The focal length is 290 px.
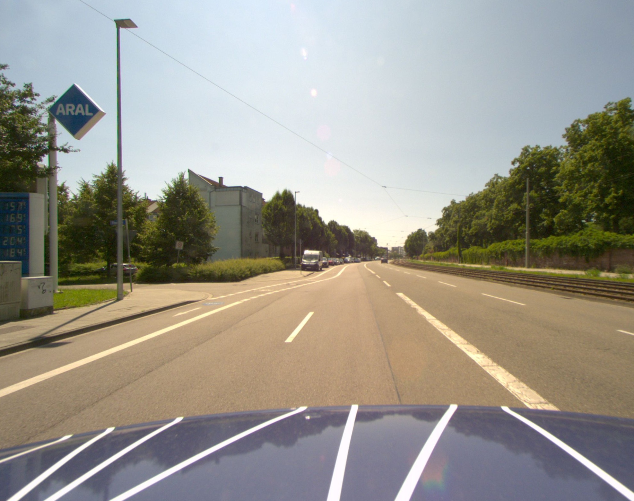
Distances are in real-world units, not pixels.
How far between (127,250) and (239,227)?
1369 cm

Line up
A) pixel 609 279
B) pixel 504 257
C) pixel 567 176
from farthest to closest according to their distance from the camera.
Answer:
1. pixel 504 257
2. pixel 567 176
3. pixel 609 279

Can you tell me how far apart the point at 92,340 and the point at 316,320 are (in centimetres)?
491

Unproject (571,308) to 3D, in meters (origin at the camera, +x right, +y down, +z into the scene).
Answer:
(7.96, 1.79, 8.05)

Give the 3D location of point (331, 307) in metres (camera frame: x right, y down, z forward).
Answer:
(0.54, 1.90, 9.65)

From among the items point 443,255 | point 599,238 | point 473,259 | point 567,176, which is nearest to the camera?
point 599,238

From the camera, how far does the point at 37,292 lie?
8498 millimetres

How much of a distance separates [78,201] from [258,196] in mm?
20997

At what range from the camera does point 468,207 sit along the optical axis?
58.9 m

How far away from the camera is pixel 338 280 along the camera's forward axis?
20.6m

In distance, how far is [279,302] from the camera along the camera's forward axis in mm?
11331

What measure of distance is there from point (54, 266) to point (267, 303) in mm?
8462

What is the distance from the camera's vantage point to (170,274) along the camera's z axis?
23.0m

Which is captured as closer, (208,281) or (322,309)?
(322,309)

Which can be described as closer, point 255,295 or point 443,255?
point 255,295

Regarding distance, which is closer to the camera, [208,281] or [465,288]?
[465,288]

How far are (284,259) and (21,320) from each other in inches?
1232

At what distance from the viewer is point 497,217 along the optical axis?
3772 centimetres

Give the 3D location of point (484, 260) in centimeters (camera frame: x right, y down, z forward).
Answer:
(2706, 157, 4364)

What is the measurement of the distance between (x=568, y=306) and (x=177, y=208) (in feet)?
88.0

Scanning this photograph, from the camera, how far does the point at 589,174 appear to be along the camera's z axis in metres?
23.9

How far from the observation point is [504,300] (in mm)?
10011

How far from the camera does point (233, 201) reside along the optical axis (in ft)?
136
